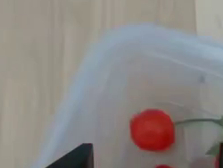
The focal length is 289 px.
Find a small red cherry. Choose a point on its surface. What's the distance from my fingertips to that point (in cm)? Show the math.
Where the fingertips would meet: pixel (156, 154), depth ≈ 10.9 cm
Small red cherry: pixel (152, 130), depth ≈ 15.5 cm
Forward = object depth - fingertip depth = 15.5 - 10.9 = 4.6 cm
Right of the fingertips ≈ 0.2 cm
Down from the fingertips ≈ -0.5 cm
Total distance = √(forward² + right² + down²) = √(4.6² + 0.2² + (-0.5)²) = 4.6 cm
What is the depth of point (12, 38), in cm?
22.2
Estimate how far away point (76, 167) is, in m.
0.082
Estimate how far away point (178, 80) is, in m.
0.180
